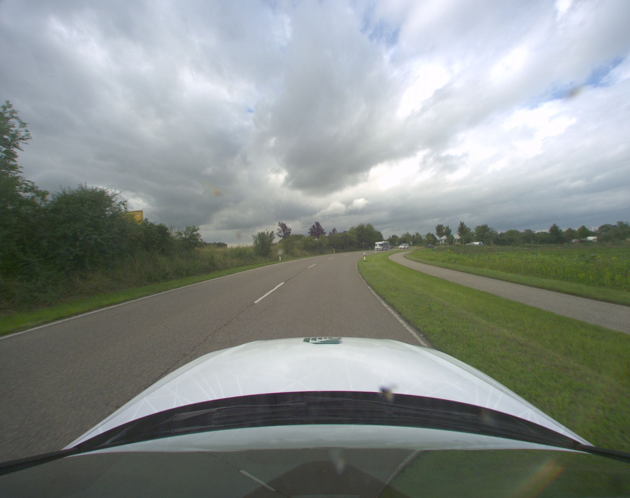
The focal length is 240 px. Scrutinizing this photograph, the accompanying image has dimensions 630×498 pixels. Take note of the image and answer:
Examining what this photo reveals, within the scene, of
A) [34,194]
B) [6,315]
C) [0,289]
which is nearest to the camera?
[6,315]

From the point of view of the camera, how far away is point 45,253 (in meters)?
7.30

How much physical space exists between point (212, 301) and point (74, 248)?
4932mm

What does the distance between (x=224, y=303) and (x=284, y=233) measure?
4378 centimetres

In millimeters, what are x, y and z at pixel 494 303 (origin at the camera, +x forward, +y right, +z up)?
(6304, 4682, -1477)

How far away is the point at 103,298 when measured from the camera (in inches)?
283

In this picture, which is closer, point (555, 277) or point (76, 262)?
point (76, 262)

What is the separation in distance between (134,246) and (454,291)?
1422 cm

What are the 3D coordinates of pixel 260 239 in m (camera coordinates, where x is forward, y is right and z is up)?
(29.24, -7.28, 1.00)

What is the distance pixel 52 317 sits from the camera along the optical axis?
504 cm

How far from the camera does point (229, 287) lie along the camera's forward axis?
29.8ft

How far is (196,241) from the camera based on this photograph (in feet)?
54.4

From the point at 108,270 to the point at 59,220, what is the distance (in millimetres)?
2602

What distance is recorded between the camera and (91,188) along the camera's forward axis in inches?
386

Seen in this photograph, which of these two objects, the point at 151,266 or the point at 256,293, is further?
the point at 151,266

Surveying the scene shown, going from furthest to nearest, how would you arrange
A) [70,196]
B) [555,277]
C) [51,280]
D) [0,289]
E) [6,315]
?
[555,277], [70,196], [51,280], [0,289], [6,315]

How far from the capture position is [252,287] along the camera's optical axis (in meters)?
9.13

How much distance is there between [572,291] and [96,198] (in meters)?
16.8

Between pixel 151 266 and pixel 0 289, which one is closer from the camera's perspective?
pixel 0 289

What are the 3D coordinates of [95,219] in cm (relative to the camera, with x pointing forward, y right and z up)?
(807, -766, 93)

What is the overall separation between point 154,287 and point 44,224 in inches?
142

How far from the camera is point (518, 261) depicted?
39.7ft

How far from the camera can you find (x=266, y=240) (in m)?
28.4
